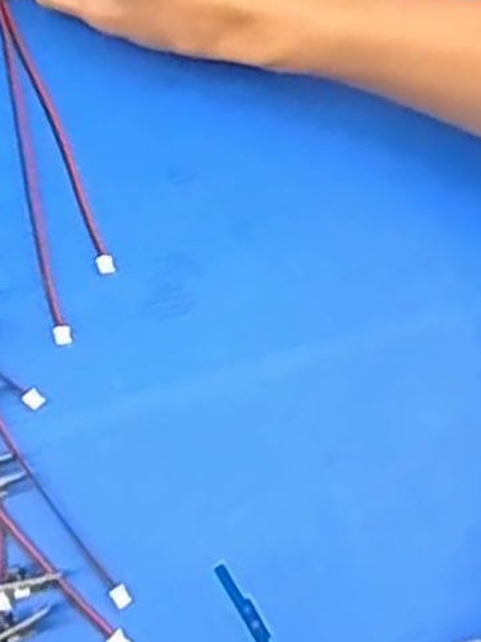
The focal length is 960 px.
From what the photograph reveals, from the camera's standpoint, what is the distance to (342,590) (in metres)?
0.380

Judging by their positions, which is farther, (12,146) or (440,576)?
(12,146)

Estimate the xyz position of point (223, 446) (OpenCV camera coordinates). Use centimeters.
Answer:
(-0.7, 4.9, 39.7)

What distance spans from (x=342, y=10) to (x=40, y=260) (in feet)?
0.531

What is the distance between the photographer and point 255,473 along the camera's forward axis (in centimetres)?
39.5

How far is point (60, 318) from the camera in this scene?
0.400 meters

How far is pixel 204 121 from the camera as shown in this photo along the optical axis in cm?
42.4

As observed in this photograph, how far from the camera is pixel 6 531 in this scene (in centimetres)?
37.7

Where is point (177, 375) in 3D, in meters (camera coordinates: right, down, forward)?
(-0.026, 0.022, 0.403)

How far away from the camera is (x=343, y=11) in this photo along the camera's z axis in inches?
14.47

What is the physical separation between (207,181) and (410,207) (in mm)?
90

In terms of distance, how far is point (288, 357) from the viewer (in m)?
0.408

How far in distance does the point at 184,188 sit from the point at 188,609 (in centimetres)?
16.9

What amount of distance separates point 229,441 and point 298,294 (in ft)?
0.222

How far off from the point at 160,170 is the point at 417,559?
0.624ft

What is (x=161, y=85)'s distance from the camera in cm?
42.9

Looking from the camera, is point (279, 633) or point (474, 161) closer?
point (279, 633)

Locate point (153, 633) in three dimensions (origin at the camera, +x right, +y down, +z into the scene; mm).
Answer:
(-32, 112, 371)

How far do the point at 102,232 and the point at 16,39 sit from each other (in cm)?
10.3

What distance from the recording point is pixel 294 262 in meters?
0.413

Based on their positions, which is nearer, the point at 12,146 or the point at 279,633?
the point at 279,633
